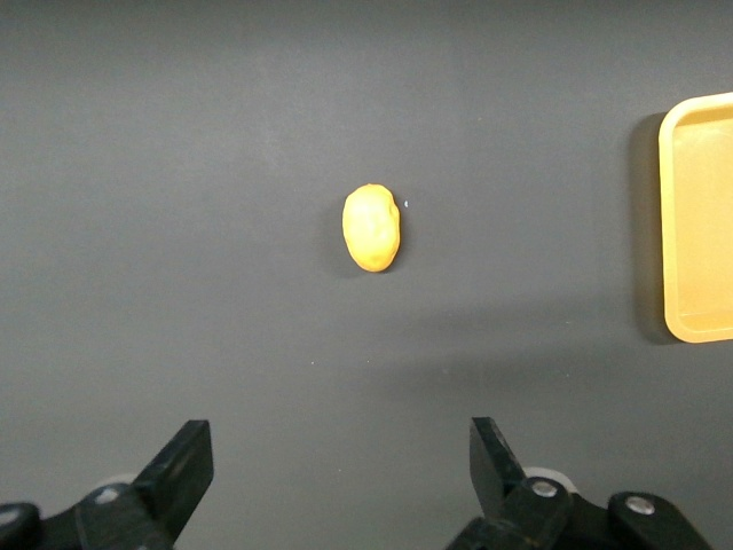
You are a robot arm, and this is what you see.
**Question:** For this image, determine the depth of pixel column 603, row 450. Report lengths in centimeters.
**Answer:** 55 cm

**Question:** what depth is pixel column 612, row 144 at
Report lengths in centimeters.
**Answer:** 49 cm

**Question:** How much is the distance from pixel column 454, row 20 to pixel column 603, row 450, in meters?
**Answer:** 0.54 m

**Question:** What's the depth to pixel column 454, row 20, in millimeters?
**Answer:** 474 mm

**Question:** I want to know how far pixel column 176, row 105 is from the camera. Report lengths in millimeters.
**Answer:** 497 mm

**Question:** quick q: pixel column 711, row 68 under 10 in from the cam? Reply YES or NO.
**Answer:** NO

